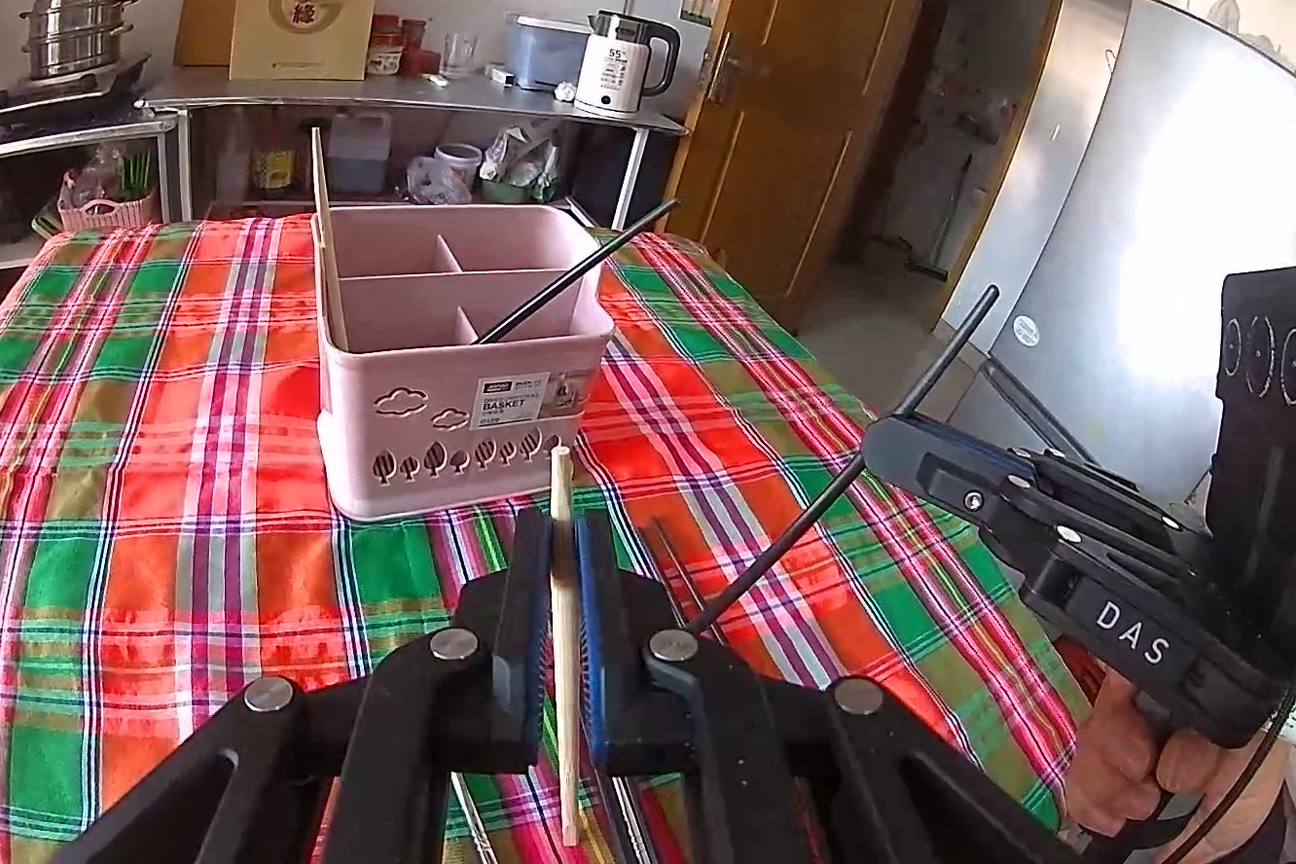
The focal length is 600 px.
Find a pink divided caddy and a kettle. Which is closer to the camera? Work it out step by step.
Pink divided caddy: pixel (430, 417), depth ≈ 28.8 cm
Kettle: pixel (620, 53), depth ≈ 114.9 cm
Compare the depths: 28.8 < 114.9
Closer: pink divided caddy
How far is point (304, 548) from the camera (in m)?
0.277
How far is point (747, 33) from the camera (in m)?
1.224
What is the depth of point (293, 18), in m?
1.000
